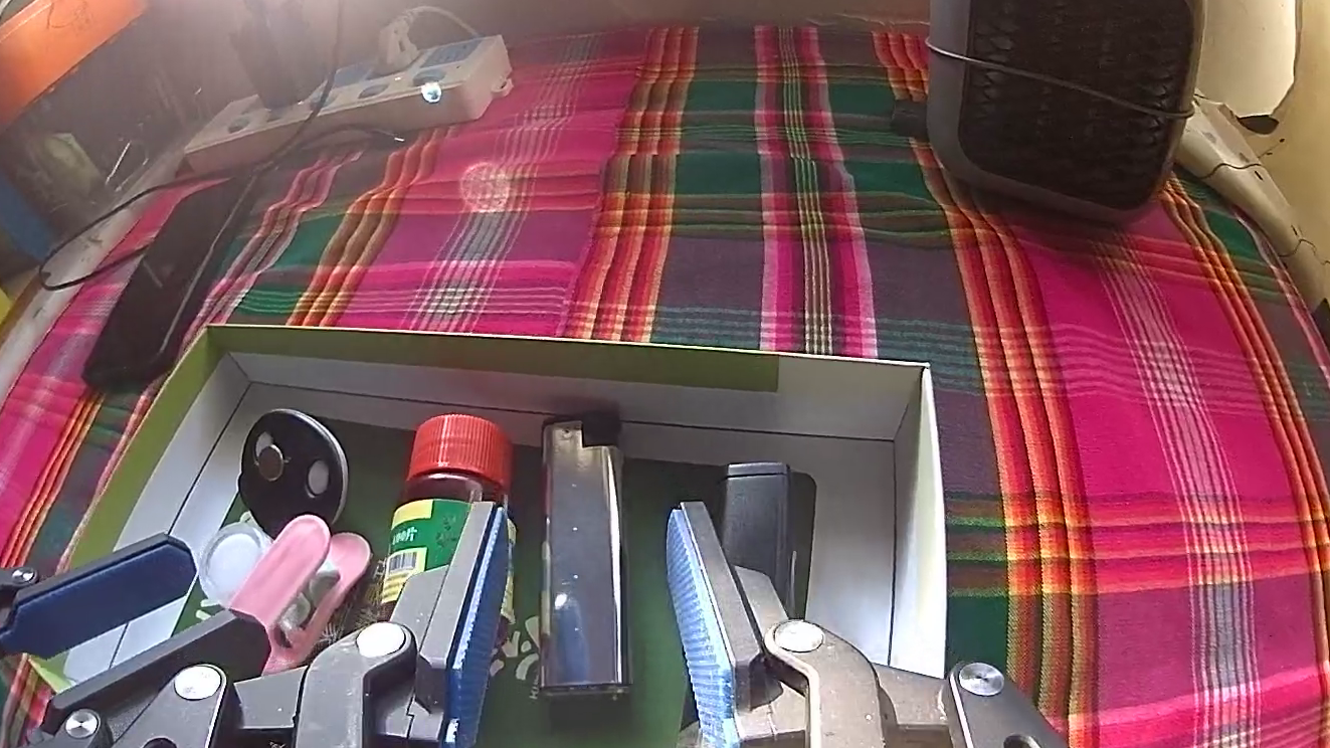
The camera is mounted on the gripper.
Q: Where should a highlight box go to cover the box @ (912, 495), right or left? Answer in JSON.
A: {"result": "right"}
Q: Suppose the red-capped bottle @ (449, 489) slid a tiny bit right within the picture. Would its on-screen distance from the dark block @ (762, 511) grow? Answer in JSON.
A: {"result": "no"}
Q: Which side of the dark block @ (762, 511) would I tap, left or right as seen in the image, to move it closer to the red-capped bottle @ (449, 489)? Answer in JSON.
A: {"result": "right"}
